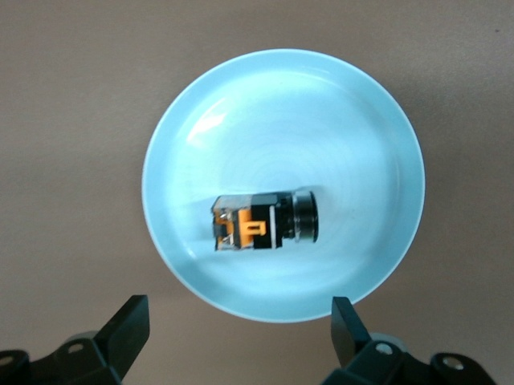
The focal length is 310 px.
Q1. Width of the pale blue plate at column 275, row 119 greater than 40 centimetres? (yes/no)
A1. No

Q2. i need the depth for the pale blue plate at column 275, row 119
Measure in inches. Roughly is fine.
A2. 8 inches

